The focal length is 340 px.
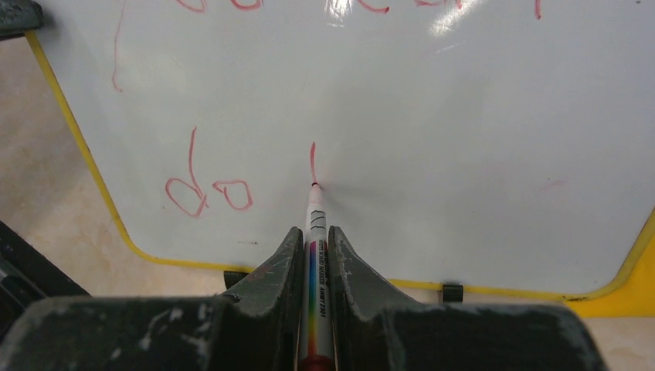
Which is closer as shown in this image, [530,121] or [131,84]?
[530,121]

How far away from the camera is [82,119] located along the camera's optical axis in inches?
8.22

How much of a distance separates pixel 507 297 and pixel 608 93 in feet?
0.467

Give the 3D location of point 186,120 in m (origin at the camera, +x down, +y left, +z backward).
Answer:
(-0.040, 0.084, -0.197)

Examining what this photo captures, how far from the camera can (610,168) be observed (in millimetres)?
169

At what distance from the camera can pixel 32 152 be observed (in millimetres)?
372

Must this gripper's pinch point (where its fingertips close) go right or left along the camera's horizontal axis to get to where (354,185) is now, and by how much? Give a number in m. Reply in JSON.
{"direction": "right", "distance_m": 0.020}

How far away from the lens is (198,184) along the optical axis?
22.2cm

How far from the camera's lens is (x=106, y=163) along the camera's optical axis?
22.5cm

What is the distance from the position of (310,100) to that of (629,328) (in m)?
0.266

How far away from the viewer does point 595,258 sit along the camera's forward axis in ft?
0.649

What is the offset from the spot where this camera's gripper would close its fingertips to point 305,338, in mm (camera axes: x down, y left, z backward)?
(20, 2, 60)

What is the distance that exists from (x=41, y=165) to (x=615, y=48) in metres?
0.494

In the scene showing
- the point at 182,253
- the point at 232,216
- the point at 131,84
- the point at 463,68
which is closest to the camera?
the point at 463,68

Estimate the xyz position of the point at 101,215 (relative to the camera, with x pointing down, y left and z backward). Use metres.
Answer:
(0.027, 0.225, -0.329)

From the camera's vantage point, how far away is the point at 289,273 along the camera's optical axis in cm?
9.1

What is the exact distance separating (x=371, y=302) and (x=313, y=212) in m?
0.102

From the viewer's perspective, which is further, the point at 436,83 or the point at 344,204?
the point at 344,204

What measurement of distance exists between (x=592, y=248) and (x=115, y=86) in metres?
0.296

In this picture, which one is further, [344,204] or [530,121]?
[344,204]

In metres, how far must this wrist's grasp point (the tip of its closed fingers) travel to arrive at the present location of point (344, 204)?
0.064

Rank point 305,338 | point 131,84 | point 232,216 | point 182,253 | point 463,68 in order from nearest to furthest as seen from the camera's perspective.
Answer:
point 305,338
point 463,68
point 131,84
point 232,216
point 182,253

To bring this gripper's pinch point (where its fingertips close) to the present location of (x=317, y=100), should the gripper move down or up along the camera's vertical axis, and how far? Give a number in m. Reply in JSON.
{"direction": "up", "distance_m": 0.067}

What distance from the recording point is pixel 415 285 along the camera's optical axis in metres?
0.234

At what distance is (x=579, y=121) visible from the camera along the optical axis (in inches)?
6.30

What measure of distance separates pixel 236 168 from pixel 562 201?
0.623 feet

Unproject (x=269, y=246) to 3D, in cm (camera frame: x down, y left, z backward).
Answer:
(4.3, 4.2, -24.1)
